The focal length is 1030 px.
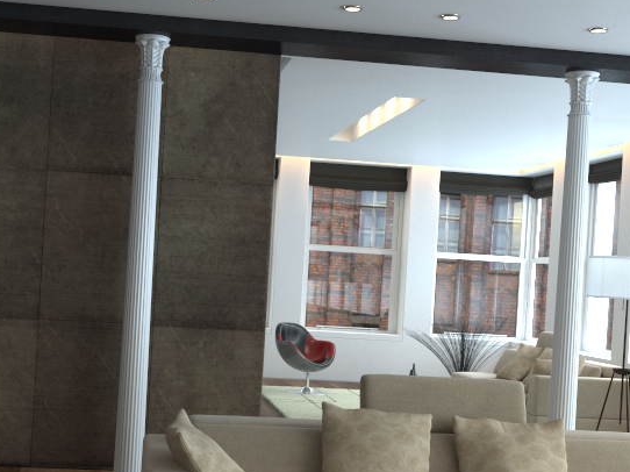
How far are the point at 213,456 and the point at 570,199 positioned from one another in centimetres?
395

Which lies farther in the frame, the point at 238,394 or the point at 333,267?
the point at 333,267

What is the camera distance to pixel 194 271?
23.0 feet

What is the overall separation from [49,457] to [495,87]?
452cm

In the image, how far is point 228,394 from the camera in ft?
23.0

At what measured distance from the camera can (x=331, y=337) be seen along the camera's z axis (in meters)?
14.1

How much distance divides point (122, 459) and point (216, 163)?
2086mm

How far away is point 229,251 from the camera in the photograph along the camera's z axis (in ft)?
23.1

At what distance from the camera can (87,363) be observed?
6844mm

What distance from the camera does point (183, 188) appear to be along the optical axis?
7.00 m

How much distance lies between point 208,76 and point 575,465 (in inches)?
144

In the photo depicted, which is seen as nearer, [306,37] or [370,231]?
[306,37]

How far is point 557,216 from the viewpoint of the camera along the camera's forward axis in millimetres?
13278

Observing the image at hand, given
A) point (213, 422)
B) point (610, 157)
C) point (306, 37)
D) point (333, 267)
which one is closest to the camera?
point (213, 422)

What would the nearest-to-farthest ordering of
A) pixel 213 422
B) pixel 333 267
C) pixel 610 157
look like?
pixel 213 422
pixel 610 157
pixel 333 267

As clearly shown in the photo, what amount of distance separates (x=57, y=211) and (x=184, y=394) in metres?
1.51

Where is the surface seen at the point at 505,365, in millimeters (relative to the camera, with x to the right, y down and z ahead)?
(2203, 1511, 12107)

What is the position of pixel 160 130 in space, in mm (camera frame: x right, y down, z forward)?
(-1047, -714, 6988)

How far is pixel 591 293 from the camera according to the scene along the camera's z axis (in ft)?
30.7

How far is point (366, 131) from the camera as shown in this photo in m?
11.4

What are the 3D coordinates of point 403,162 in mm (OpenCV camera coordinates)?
(1170, -973, 13839)

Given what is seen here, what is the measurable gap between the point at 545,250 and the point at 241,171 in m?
8.31

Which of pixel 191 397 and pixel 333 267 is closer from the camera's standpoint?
pixel 191 397
